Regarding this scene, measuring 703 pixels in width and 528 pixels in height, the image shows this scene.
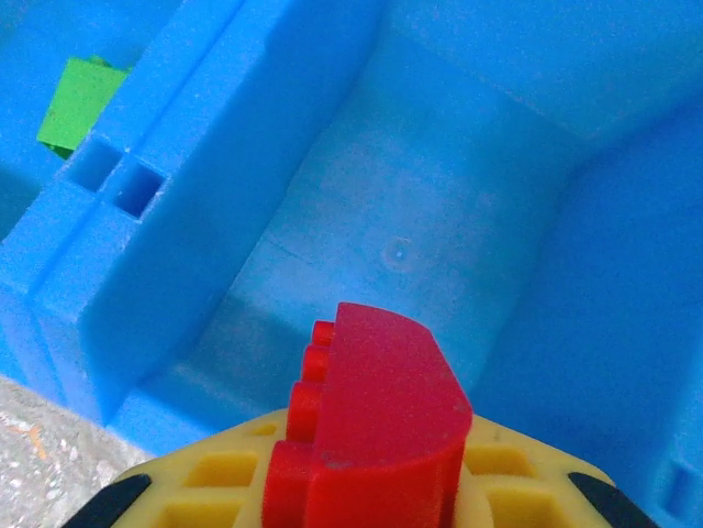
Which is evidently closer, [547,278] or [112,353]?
[112,353]

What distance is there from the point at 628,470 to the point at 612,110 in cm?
17.0

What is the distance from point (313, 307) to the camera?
0.670 feet

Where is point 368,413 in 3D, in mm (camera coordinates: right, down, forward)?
(2, 22, 63)

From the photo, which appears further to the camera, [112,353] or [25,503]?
[25,503]

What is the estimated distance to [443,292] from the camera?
8.41 inches

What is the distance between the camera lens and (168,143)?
0.320ft

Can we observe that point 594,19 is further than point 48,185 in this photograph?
Yes

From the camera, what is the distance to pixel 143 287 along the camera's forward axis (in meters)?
0.111

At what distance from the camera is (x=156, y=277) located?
0.115m

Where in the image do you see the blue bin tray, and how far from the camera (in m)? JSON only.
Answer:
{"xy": [516, 198], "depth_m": 0.227}

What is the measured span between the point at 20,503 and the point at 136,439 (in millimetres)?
92

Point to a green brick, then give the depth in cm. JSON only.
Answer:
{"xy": [77, 101], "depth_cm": 17.3}

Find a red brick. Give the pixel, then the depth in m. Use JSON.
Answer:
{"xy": [379, 417], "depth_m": 0.062}

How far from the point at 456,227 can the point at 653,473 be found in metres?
0.135

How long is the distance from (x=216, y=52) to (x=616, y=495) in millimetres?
116

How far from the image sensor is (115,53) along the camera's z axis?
21.1 centimetres

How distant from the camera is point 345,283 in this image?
208 millimetres

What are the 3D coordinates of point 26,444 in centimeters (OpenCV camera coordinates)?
(-14.0, 7.7, 18.3)

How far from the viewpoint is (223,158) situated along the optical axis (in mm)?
117
